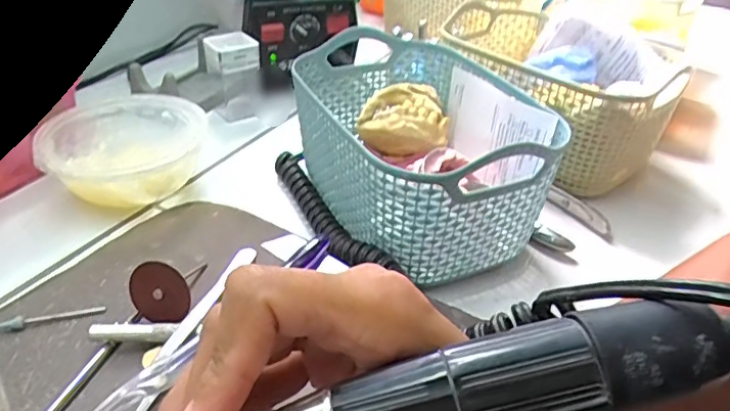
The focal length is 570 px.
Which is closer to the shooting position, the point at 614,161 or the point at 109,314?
the point at 109,314

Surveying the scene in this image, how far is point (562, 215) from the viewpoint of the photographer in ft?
1.260

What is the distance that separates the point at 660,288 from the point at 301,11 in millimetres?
393

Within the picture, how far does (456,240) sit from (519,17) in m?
0.252

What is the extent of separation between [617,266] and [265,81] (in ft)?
1.050

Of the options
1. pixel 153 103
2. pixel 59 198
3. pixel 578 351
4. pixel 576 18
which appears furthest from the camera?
pixel 576 18

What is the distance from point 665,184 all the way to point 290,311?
0.359 metres

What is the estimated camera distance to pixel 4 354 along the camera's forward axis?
0.867 feet

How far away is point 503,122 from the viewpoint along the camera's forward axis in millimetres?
345

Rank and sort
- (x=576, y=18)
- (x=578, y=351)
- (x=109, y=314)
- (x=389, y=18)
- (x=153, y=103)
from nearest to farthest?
(x=578, y=351) → (x=109, y=314) → (x=153, y=103) → (x=576, y=18) → (x=389, y=18)

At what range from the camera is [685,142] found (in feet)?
1.627

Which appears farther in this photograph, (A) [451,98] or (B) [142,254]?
(A) [451,98]

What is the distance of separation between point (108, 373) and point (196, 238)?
0.099 meters

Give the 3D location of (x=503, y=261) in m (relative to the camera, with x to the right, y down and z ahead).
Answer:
(0.079, 0.032, 0.325)

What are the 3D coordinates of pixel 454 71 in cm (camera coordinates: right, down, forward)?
(6.1, -9.2, 38.8)

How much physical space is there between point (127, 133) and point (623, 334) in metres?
0.317

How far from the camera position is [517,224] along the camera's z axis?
308mm

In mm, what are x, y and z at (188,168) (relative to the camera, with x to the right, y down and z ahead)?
(-115, -24, 371)

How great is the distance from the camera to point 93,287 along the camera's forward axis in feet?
0.993

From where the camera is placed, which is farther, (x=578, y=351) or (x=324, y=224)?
(x=324, y=224)

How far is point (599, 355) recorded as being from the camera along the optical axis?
147mm

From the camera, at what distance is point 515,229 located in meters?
0.309

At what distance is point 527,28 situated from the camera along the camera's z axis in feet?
1.529
